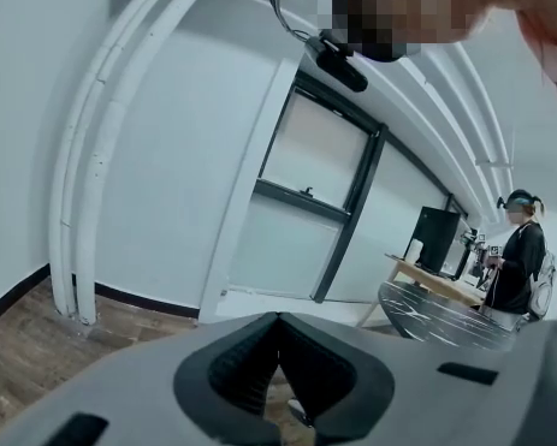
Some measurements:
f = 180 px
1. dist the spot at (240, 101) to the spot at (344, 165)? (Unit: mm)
964 millimeters
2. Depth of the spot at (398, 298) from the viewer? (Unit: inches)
18.0 inches
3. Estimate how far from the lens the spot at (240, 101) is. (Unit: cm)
77.6 centimeters
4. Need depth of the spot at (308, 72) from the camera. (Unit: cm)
107.3 centimeters
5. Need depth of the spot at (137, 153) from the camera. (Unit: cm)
68.4 centimeters
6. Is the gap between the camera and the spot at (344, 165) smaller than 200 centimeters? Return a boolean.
true
